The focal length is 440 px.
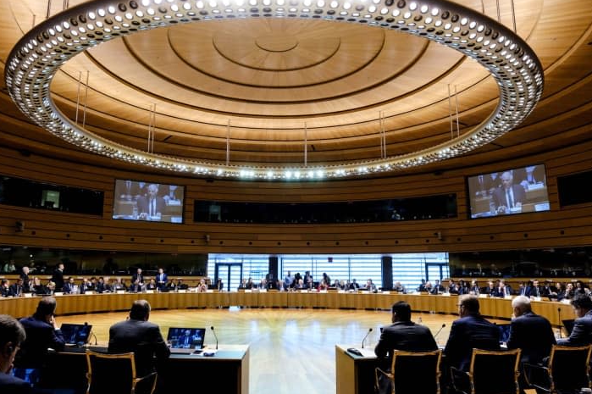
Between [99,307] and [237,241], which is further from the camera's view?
[237,241]

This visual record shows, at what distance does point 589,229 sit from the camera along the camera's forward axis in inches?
523

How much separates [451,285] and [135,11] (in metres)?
14.2

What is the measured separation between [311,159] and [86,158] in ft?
27.1

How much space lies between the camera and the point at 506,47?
5.49 m

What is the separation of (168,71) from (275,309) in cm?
1030

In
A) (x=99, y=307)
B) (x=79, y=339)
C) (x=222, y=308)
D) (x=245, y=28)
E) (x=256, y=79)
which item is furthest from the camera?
(x=222, y=308)

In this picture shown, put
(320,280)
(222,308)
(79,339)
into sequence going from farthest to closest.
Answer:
(320,280) → (222,308) → (79,339)

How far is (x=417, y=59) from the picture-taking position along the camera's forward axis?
8.66 meters

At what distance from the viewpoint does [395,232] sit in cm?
1791

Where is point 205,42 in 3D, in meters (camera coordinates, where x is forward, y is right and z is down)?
(8.03, -1.69, -2.88)

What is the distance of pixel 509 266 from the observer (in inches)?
618

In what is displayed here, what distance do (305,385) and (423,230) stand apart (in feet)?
40.2

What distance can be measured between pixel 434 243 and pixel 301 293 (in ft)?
18.1

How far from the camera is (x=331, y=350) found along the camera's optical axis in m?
8.88

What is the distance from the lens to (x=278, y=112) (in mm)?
11921

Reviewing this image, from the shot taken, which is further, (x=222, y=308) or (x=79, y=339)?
(x=222, y=308)

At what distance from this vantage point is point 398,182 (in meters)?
18.1

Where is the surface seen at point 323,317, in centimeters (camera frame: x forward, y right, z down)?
(1438, 91, 393)

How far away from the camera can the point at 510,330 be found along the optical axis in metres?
5.16

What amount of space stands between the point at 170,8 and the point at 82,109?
26.7ft

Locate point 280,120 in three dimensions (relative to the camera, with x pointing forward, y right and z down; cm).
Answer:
(1274, -45, -224)

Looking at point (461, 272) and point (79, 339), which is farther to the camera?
point (461, 272)
